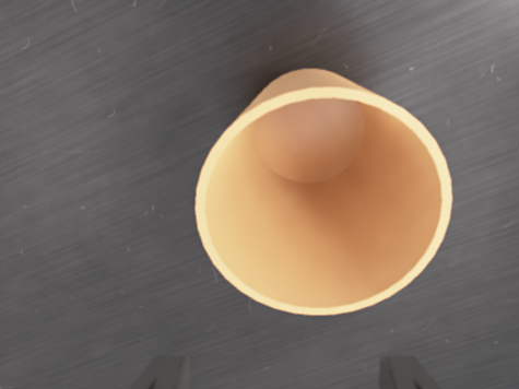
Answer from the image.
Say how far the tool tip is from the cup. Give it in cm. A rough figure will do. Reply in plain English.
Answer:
It measures 16 cm.
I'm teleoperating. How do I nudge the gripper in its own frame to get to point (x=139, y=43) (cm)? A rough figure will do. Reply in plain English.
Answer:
To get to point (x=139, y=43): 6 cm to the left, 3 cm up and 17 cm forward.
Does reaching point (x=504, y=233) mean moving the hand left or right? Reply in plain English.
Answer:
Confirmed: right.
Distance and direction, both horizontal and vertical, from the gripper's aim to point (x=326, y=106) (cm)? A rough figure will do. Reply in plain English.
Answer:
2 cm to the right and 0 cm up, roughly.
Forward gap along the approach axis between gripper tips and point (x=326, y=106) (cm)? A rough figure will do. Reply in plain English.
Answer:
Around 16 cm to go.
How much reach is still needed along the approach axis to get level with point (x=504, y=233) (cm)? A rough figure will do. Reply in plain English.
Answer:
About 17 cm, forward only.
